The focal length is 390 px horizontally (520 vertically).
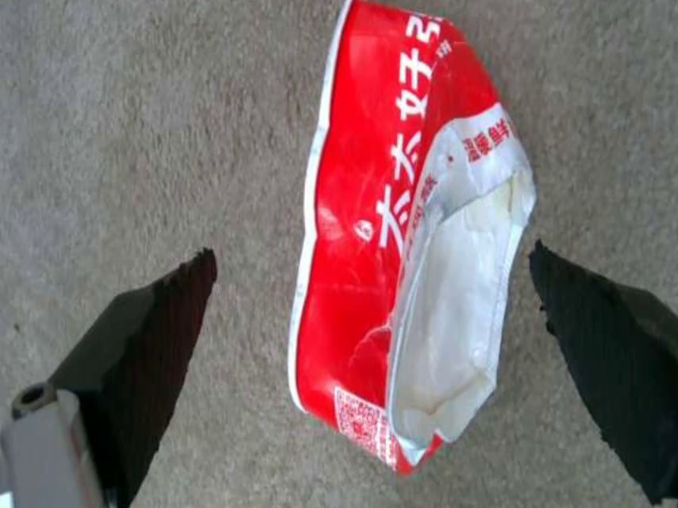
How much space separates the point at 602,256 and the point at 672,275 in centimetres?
2.5

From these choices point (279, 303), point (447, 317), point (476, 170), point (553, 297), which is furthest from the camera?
point (279, 303)

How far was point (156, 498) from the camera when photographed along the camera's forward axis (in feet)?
1.01

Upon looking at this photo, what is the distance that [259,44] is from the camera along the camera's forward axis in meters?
0.22

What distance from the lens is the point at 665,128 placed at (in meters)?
0.15

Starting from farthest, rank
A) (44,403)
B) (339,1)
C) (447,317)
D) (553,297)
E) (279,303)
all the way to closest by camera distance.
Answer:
(279,303), (339,1), (447,317), (553,297), (44,403)

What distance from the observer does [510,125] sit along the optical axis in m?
0.14

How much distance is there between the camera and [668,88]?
14.9 centimetres

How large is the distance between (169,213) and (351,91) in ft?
0.49

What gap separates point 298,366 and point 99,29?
225 mm

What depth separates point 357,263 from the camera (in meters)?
0.19

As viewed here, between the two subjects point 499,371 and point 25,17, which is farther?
point 25,17

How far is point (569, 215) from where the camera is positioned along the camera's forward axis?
0.549 ft

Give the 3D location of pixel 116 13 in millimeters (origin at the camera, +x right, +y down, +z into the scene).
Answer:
(-148, -120, 261)

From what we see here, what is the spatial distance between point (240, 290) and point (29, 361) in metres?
0.26

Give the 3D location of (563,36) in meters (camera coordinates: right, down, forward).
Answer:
(0.094, -0.068, 0.161)

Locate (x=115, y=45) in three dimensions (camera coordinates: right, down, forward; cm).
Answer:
(-15.1, -10.6, 26.6)

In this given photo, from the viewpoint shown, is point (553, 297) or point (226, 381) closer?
point (553, 297)

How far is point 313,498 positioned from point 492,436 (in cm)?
11.6

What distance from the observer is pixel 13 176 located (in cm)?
33.5

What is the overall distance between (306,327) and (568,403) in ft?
0.42

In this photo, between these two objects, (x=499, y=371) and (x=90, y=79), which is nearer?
(x=499, y=371)

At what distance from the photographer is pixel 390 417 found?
13.3 cm
